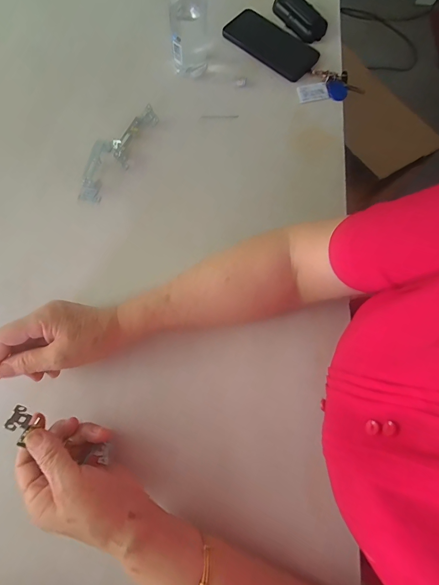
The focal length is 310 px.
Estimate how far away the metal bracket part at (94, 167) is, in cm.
44.3
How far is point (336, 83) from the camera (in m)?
0.506
